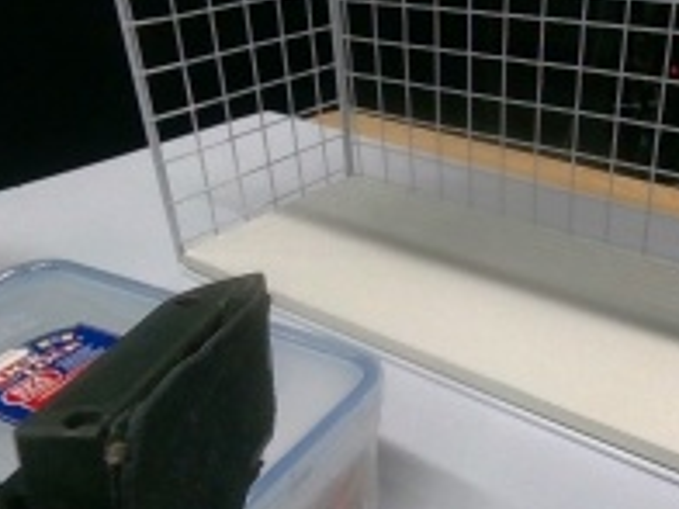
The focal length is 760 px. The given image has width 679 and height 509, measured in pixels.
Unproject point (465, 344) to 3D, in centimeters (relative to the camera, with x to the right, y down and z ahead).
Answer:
(6.2, 4.4, 36.5)

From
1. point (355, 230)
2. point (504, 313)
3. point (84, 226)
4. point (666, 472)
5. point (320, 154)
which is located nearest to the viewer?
point (666, 472)

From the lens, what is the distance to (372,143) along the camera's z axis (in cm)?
64.7

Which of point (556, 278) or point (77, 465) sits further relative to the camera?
point (556, 278)

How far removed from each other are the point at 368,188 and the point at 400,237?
83mm

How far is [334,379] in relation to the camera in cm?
26.6

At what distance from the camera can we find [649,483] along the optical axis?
0.285 meters

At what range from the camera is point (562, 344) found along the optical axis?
1.165 feet

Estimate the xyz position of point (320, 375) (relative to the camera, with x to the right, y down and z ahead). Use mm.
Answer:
(-6, 42, 268)

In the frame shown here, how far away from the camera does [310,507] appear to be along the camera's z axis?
0.234m

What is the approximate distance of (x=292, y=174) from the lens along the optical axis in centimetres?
61.9

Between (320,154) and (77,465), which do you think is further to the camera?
(320,154)

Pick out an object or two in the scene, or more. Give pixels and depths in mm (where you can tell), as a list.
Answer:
- box (19, 372): 281 mm
- wire shelf (590, 129)

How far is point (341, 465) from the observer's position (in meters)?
0.244

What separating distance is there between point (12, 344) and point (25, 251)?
0.253 meters

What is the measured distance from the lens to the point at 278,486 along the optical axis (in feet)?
0.704

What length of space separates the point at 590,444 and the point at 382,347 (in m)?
0.120

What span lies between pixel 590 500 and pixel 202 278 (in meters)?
0.278
